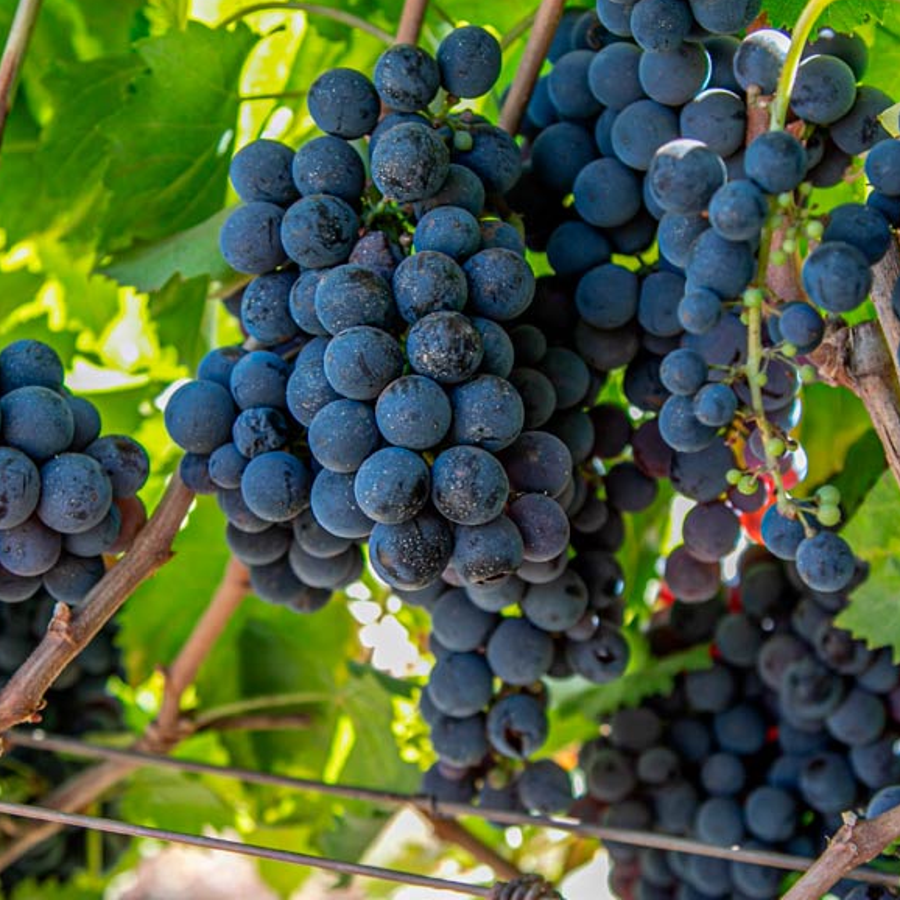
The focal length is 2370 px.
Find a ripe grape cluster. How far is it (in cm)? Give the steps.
Pixel: (419, 405)
Edge pixels: (329, 73), (536, 798)
Apparent span = √((536 - 329)² + (798 - 73)²) = 754 px
Real span ≈ 17.0 cm
Distance from the camera = focal length × real span / apparent span = 2370 × 17.0 / 754 = 53.4 cm
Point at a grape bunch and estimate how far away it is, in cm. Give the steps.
Pixel: (703, 267)
Edge pixels: (664, 53), (713, 586)
Apparent span = √((713 - 664)² + (586 - 53)²) = 535 px
Real span ≈ 12.1 cm
Distance from the camera = focal length × real span / apparent span = 2370 × 12.1 / 535 = 53.6 cm
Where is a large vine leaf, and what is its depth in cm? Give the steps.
Pixel: (131, 145)
Edge pixels: (21, 235), (254, 41)
Apparent span = √((254 - 21)² + (235 - 41)²) = 303 px
Real span ≈ 8.6 cm
Distance from the camera = focal length × real span / apparent span = 2370 × 8.6 / 303 = 67.3 cm
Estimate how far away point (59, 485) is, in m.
0.52
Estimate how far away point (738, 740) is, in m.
0.68
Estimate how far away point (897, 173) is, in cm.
47.6
